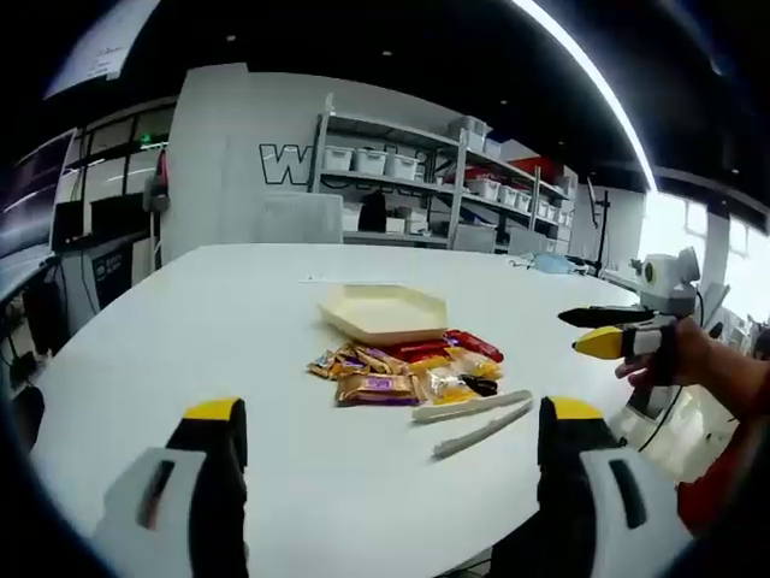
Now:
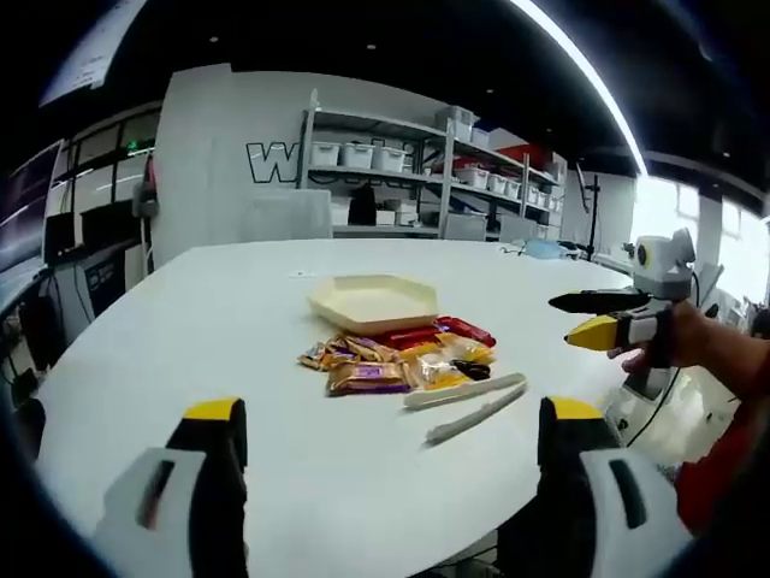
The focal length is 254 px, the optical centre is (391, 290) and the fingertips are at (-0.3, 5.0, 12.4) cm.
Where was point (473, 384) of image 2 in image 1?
[480, 400]
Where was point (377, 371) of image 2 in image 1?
[386, 383]
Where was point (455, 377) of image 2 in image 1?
[463, 392]
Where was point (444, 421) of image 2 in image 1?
[452, 436]
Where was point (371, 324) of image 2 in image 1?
[381, 335]
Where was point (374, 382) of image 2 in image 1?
[384, 394]
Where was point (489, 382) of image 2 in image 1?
[495, 398]
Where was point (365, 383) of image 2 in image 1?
[374, 395]
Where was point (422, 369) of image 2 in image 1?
[431, 382]
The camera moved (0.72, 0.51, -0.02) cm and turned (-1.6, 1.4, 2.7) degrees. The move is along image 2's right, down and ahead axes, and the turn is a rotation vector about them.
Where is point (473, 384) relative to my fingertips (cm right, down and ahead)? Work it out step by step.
In image 1: (480, 400)
Lens distortion: too large to triangulate
Depth by eye ≈ 23.7 cm
Right of the camera ≈ 8.4 cm
Down from the camera ≈ 9.6 cm
Offset = (right, down, depth) - fingertips = (8.4, 9.6, 23.7) - (-0.3, 5.0, 12.4) = (8.7, 4.6, 11.3) cm
Would the fingertips close on that exact spot? no
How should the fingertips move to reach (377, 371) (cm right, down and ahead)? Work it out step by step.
In image 1: (386, 383)
Lens distortion: small
Corrected for the turn = (386, 383) rotated by (1.6, -1.4, -2.7) degrees = (384, 375)
Parallax in x = 384 - 377 = 7 px, too small to triangulate
Depth by eye ≈ 24.2 cm
Right of the camera ≈ -1.4 cm
Down from the camera ≈ 8.0 cm
Offset = (right, down, depth) - fingertips = (-1.4, 8.0, 24.2) - (-0.3, 5.0, 12.4) = (-1.1, 3.0, 11.8) cm
Would the fingertips close on that exact spot? no
